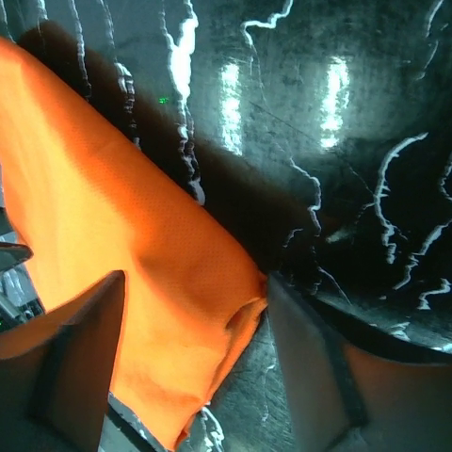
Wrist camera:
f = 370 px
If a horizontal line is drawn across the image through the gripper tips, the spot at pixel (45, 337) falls below it.
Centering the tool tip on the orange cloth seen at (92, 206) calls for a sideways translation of 5 centimetres to the left.
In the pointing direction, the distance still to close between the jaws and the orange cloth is 3 centimetres.
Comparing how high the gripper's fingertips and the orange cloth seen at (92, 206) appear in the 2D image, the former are lower.
